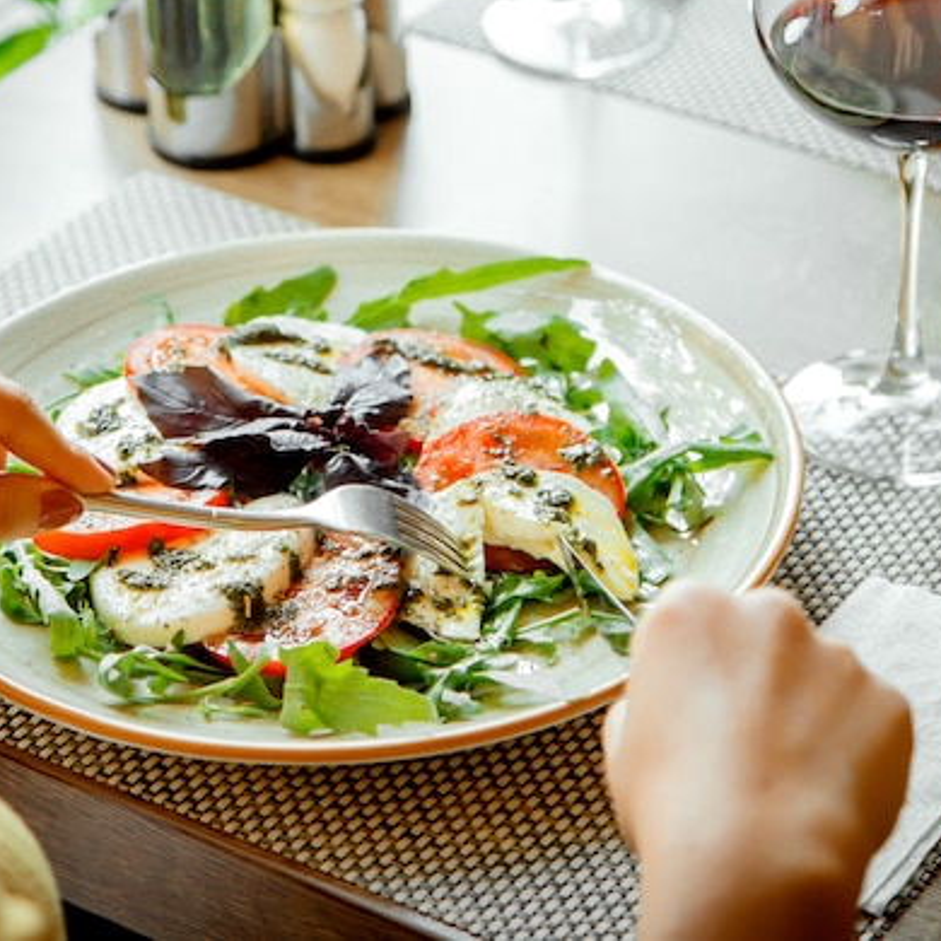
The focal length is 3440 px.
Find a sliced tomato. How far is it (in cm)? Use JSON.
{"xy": [519, 449], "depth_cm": 100.9}
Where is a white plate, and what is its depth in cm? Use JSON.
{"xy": [360, 266], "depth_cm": 113.7}
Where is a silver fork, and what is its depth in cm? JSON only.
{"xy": [319, 515], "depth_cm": 97.6}
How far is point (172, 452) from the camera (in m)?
1.002
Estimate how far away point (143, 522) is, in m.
0.984
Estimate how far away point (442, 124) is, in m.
1.259
